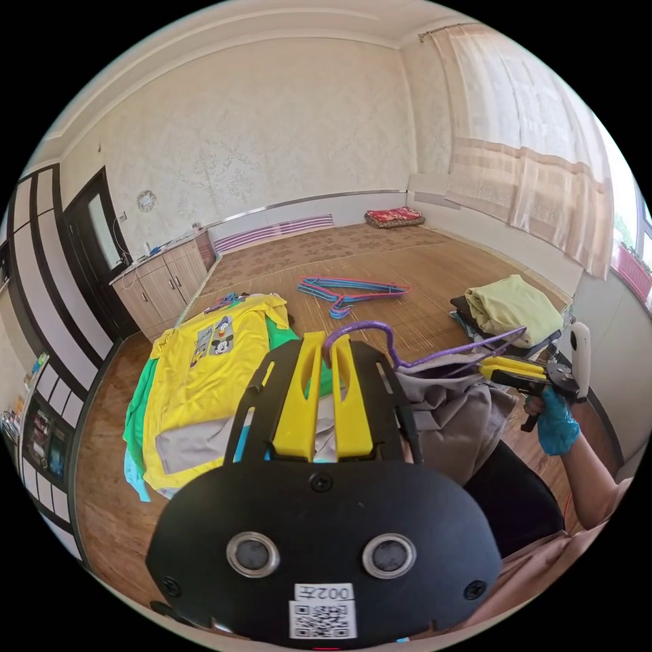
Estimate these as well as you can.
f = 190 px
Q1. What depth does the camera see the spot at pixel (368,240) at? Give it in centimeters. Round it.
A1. 141 cm.

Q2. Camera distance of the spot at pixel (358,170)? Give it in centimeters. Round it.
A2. 160 cm.

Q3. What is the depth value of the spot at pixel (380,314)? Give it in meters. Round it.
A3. 0.67 m.

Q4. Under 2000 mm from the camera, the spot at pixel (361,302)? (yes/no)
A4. Yes.

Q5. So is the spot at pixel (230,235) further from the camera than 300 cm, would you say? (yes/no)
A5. No.

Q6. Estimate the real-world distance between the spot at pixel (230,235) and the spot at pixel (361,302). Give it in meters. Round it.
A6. 1.73 m.

